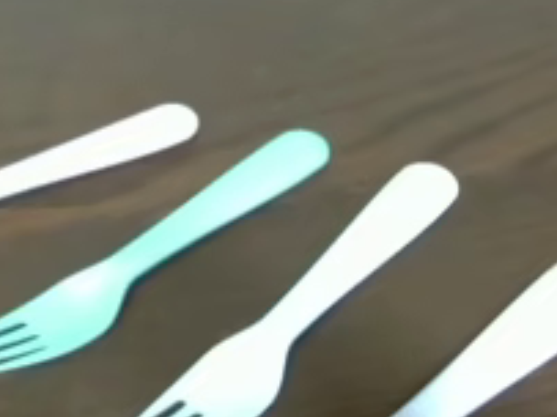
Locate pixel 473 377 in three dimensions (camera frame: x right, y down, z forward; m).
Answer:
(0.057, 0.050, 0.283)

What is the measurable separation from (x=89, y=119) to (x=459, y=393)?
0.181 m

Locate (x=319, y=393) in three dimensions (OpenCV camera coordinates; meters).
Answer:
(0.011, 0.056, 0.276)

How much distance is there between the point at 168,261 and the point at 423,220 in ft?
0.302

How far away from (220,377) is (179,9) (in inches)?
8.45

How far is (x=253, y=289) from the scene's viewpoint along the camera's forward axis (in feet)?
0.996

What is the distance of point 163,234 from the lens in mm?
318

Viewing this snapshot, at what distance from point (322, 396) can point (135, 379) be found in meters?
0.057

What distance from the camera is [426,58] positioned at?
40.5cm

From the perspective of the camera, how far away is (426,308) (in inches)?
11.93

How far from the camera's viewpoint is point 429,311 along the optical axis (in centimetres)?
30.2

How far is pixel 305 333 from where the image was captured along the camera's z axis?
29.2cm

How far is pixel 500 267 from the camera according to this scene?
318mm

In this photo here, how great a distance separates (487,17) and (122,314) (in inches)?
9.28

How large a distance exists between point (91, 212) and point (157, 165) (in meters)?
0.035

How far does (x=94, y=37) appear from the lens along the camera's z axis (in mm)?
409

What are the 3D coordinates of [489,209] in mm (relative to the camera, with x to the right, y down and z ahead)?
(74, 0, 338)

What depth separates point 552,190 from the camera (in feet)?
1.140
